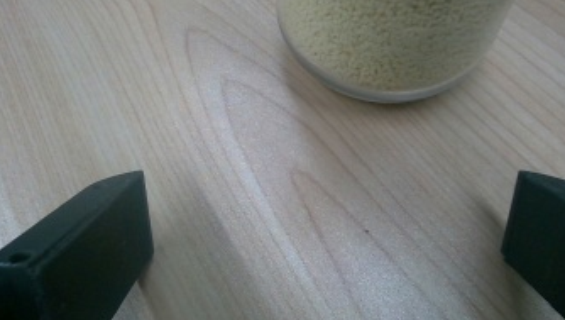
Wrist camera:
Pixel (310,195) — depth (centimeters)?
Approximately 8.3 cm
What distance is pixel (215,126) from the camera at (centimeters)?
Approximately 9.2 cm
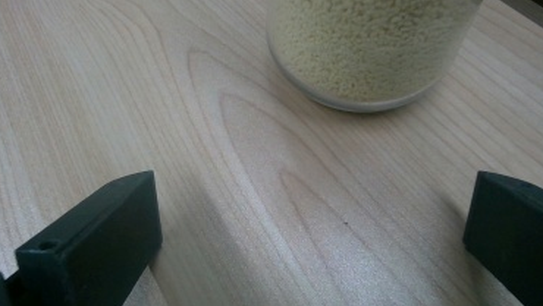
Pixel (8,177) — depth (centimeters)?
Approximately 8.8 cm
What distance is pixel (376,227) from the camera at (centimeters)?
Approximately 7.7 cm
